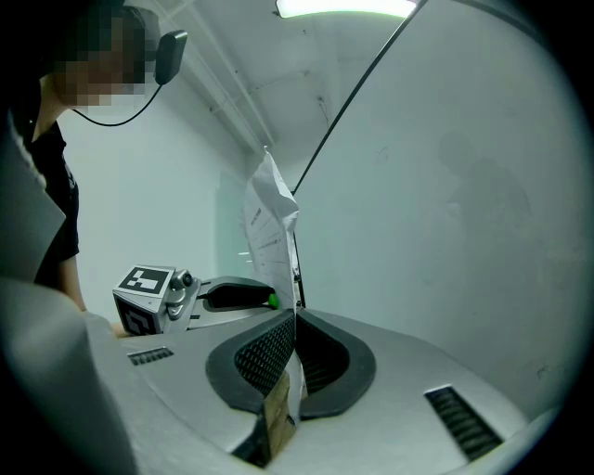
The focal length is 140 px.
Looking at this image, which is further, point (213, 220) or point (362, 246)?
point (213, 220)

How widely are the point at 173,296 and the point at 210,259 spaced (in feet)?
3.979

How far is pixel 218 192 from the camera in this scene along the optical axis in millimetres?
1448

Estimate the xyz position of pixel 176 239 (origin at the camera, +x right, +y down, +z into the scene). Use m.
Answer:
(-0.938, 0.031, 0.896)

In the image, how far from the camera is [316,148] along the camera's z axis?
1.991 meters

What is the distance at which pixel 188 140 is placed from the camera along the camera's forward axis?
1097mm

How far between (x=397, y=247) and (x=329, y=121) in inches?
95.08

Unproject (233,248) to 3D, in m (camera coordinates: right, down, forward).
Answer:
(-0.684, 0.132, 1.427)

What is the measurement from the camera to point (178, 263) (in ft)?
2.851

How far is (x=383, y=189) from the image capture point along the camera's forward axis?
28.0 cm

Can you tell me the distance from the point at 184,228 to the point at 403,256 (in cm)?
136.6

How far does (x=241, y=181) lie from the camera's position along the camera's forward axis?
1971 millimetres

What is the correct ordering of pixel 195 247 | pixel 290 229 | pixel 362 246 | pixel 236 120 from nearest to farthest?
1. pixel 290 229
2. pixel 362 246
3. pixel 195 247
4. pixel 236 120

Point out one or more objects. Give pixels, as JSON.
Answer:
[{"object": "paper", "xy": [268, 217]}]

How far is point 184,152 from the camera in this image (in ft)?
3.401

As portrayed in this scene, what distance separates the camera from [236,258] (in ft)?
4.653

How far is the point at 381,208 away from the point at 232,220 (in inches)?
61.59

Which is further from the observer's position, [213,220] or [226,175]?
[226,175]
